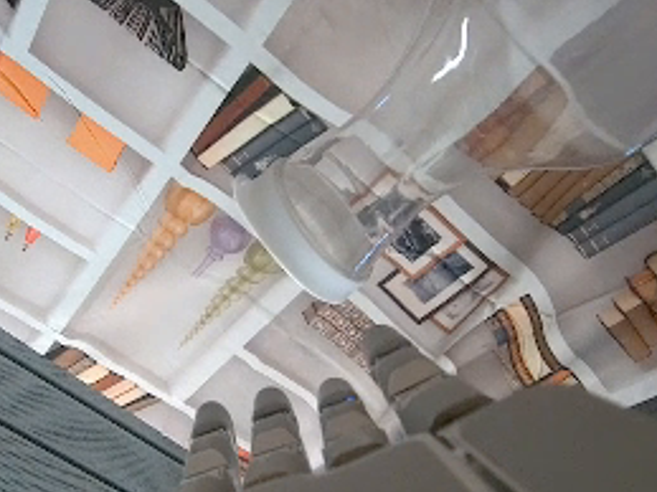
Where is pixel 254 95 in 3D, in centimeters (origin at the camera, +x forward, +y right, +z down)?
(57.7, -7.8, -13.4)

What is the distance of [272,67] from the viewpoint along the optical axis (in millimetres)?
567

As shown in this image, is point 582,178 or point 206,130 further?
point 582,178

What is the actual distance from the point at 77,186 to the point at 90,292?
14.7 centimetres

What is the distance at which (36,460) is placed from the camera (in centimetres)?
134.2

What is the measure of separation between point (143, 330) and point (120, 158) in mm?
238

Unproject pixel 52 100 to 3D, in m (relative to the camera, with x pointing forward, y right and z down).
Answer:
(0.562, -0.288, -0.143)

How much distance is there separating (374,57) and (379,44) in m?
0.010

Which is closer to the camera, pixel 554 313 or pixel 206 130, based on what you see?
pixel 206 130

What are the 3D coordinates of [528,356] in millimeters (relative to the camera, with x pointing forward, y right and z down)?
(754, 226, 127)

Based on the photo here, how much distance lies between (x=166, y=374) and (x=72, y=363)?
144 mm

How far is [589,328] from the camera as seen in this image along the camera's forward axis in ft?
2.385

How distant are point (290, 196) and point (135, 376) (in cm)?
61.1

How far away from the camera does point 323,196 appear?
0.876ft

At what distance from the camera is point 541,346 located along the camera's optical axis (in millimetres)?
744

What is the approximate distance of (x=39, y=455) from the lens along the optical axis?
1.355 m

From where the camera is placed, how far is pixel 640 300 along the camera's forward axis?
70.4 centimetres

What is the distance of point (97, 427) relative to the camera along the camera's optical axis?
1.544 metres

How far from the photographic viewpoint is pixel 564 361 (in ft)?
2.443

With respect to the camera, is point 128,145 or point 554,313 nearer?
point 128,145

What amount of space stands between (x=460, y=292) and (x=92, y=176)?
0.439m
